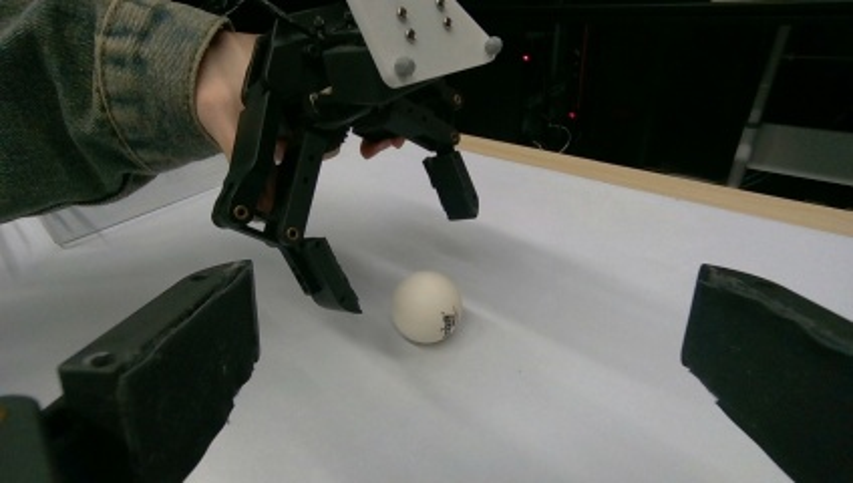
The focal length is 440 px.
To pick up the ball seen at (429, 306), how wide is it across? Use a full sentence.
The ball seen at (429, 306) is roughly 3.7 cm across.
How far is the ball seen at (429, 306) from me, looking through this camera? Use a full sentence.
The distance from the camera to the ball seen at (429, 306) is 22.9 cm.
